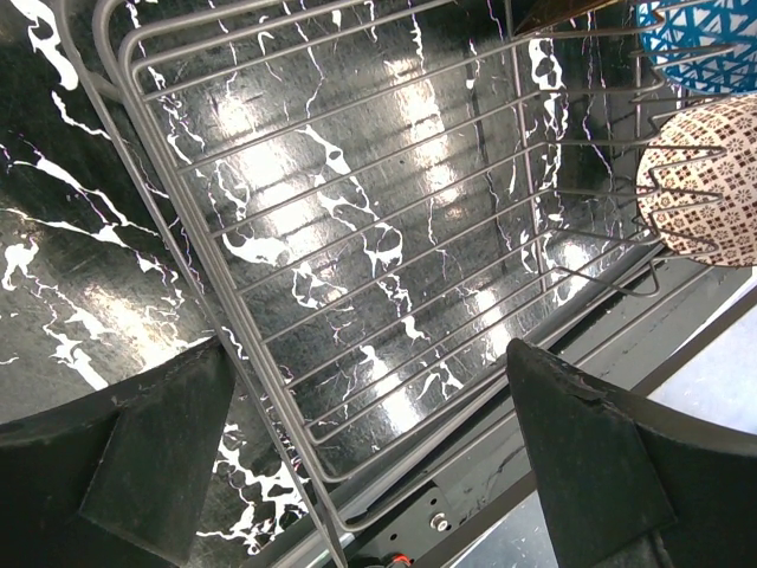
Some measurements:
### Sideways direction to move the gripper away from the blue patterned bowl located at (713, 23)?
left

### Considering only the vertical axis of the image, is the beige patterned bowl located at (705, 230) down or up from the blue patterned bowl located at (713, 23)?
down

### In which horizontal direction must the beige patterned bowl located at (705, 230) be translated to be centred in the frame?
left

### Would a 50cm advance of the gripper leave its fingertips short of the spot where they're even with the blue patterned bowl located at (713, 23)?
no

